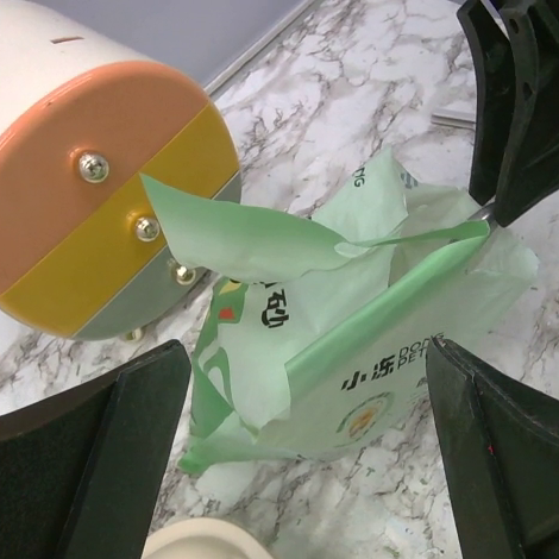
L/R offset to the cream cylinder at pixel (11,50) from the tips? (Unit: centimetres)

left by 20.8

I need the approach-axis distance from the fingertips to the cream cylinder at pixel (11,50). (Unit: centimetres)

24.9

